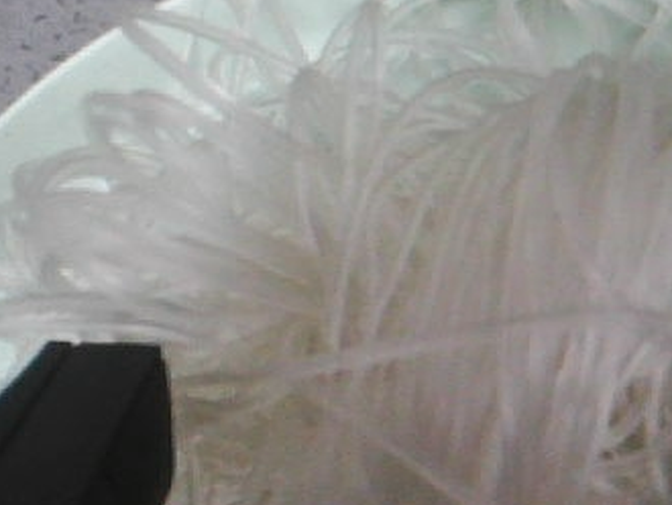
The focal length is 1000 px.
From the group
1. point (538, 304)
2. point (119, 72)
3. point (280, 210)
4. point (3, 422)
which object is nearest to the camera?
point (3, 422)

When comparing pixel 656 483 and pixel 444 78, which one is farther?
pixel 444 78

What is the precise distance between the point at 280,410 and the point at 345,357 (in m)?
0.011

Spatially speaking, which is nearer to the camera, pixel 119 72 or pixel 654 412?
pixel 654 412

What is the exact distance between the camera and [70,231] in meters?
0.159

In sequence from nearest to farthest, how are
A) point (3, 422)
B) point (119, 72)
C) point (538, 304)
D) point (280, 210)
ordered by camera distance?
point (3, 422) → point (538, 304) → point (280, 210) → point (119, 72)

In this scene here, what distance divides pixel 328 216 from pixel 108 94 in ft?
0.177

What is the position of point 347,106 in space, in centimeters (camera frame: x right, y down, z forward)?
(0.2, -2.2, 15.0)

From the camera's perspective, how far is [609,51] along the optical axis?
0.162 m

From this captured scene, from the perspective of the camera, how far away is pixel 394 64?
0.159 meters

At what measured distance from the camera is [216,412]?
5.19 inches

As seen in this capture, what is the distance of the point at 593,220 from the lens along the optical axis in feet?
0.399

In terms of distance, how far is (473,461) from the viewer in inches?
4.70

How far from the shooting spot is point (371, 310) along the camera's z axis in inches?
5.04

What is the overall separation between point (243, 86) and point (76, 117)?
1.10 inches

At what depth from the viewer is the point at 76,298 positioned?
15.5 cm

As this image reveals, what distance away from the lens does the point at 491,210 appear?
0.125 meters

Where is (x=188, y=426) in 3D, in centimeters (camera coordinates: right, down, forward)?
(-1.9, 2.2, 13.2)

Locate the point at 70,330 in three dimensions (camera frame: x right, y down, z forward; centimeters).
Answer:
(-3.9, 1.1, 15.4)

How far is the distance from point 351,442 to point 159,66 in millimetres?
79

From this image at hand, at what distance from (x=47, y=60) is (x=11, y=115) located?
0.090 ft

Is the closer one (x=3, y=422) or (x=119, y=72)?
(x=3, y=422)
